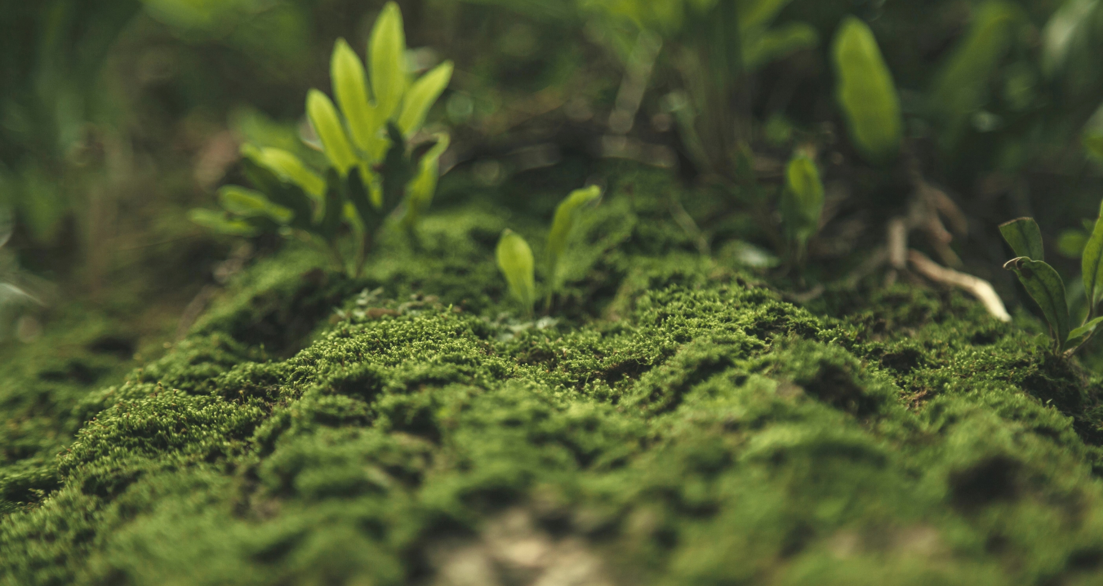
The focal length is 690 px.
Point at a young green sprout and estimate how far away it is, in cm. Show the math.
Location: (554, 250)
Opposite edges: (512, 291), (591, 185)
Size in pixels = sqrt((591 - 512)**2 + (291 - 185)**2) = 132 px
True size ~ 3.6 cm
Distance = focal length * true size / size in pixels = 690 * 3.6 / 132 = 18.8 cm
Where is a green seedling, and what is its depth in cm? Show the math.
Location: (867, 93)
Opposite edges: (847, 17), (885, 161)
Size in pixels = sqrt((885 - 847)**2 + (161 - 17)**2) = 149 px
True size ~ 4.8 cm
Distance = focal length * true size / size in pixels = 690 * 4.8 / 149 = 22.2 cm
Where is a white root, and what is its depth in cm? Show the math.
Location: (962, 282)
Opposite edges: (908, 253), (1011, 316)
Size in pixels = sqrt((1011 - 908)**2 + (316 - 253)**2) = 121 px
True size ~ 3.4 cm
Distance = focal length * true size / size in pixels = 690 * 3.4 / 121 = 19.4 cm
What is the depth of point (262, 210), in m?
0.21
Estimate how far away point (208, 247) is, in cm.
27.8
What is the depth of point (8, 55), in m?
0.25
